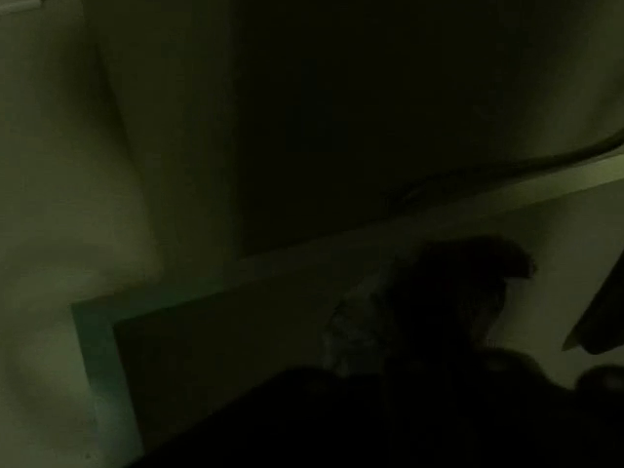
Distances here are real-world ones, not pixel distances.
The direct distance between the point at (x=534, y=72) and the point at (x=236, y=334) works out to 166 mm.
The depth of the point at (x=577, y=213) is 357 mm.
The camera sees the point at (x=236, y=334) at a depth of 322 mm.
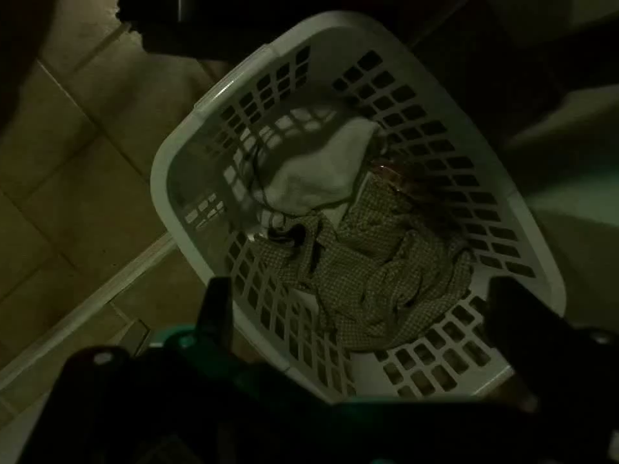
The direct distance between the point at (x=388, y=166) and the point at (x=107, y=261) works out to 648 mm.
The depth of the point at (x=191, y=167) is 695 mm.
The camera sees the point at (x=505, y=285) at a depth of 156 mm.
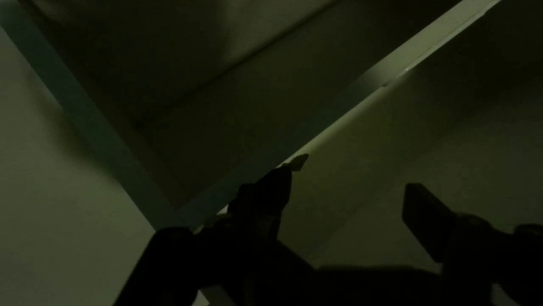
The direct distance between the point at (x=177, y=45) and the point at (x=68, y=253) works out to 366 mm.
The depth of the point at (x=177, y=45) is 380 mm.
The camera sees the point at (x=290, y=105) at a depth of 590 mm.
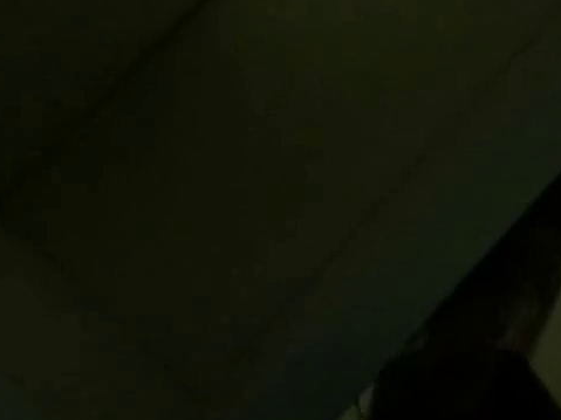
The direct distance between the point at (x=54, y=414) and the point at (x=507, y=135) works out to 91 mm.
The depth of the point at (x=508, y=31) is 557 mm.
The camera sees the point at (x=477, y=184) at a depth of 150 mm.
